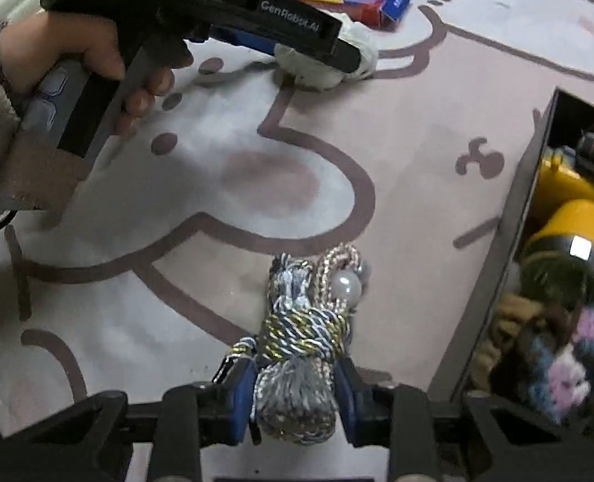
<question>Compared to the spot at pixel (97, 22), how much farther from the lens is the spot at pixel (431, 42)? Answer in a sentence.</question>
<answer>The spot at pixel (431, 42) sits 0.14 metres further back.</answer>
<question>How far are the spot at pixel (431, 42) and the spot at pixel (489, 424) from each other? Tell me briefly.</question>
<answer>Around 0.31 metres.</answer>
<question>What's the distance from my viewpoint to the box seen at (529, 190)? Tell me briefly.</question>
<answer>About 0.16 metres from the camera.</answer>
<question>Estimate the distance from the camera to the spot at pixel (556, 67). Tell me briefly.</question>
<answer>Maybe 0.27 metres.</answer>
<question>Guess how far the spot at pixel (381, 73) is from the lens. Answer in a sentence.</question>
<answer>I'd estimate 0.28 metres.</answer>
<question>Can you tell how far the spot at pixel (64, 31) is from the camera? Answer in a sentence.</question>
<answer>It's 0.15 metres away.</answer>
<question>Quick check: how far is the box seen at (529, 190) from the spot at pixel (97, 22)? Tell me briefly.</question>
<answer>Close to 0.20 metres.</answer>
